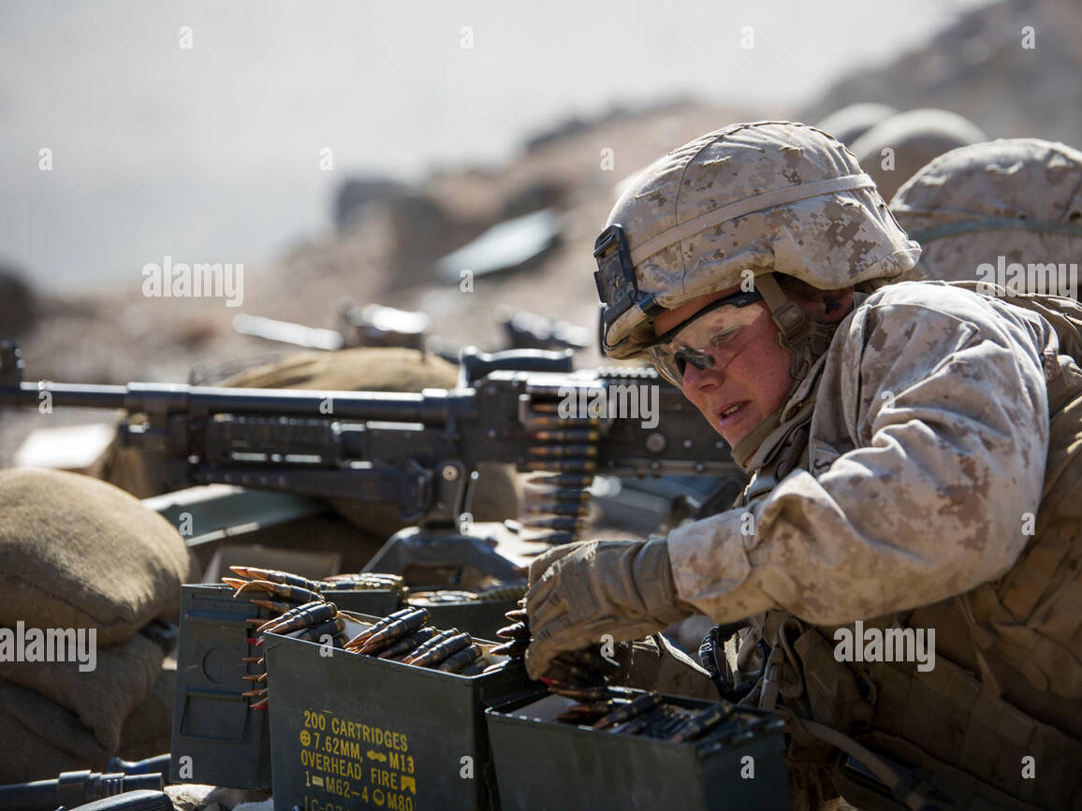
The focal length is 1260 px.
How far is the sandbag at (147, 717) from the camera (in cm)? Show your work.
Opposite edges: (163, 668), (145, 758)
True size ≈ 36.0 cm
Apparent size = √((163 - 145)² + (758 - 668)²) = 92 px
Distance from the camera = focal length · true size / apparent size = 1260 · 36.0 / 92 = 493.0 cm
